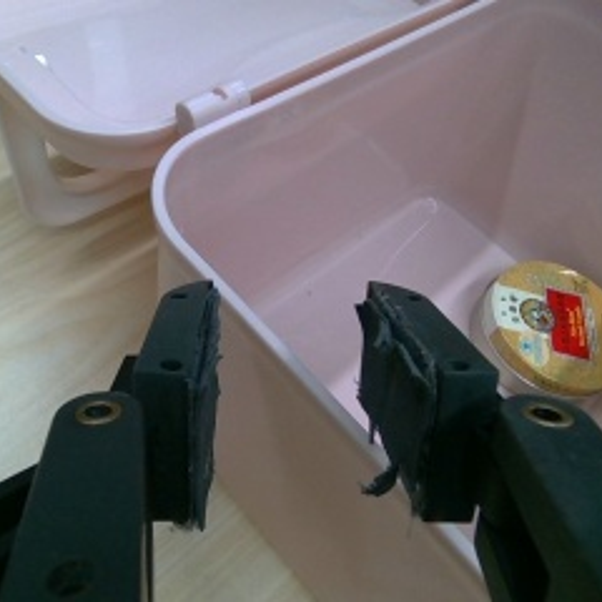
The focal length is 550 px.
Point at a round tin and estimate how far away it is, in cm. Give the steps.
Position in the image: (550, 332)
Edge pixels: (510, 268), (592, 395)
Size in the image = sqrt((592 - 510)^2 + (395 - 268)^2) = 151 px
Real size: about 6.8 cm
Depth = focal length * real size / size in the image = 550 * 6.8 / 151 = 24.8 cm
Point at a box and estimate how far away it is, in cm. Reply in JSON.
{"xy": [520, 131], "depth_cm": 26.4}
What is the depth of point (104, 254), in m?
0.267
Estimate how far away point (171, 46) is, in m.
0.213
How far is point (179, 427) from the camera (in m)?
0.072
